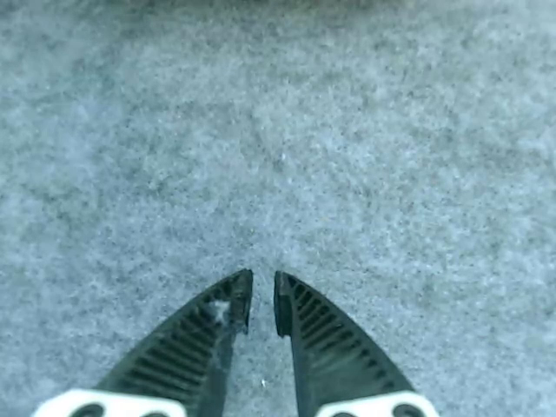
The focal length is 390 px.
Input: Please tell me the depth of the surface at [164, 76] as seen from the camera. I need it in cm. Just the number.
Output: 15.3
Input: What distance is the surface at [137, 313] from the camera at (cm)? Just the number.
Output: 13.7
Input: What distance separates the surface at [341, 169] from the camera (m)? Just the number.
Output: 0.146
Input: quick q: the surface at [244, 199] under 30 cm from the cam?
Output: yes
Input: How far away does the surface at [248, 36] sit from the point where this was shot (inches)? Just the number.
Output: 6.1
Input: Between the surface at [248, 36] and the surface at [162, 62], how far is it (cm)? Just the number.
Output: 3.6
